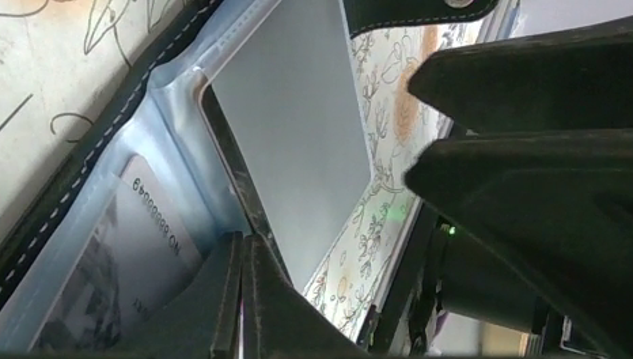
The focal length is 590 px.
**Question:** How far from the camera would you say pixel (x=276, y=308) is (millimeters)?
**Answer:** approx. 92 millimeters

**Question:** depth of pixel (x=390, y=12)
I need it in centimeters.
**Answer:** approx. 18.3 centimeters

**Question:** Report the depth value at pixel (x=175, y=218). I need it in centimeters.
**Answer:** approx. 11.8 centimeters

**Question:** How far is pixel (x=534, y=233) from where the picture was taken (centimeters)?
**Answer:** approx. 12.7 centimeters

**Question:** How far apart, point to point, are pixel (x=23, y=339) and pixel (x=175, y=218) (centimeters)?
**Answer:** approx. 3.9 centimeters

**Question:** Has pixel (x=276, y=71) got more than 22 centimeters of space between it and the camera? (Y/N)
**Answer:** N

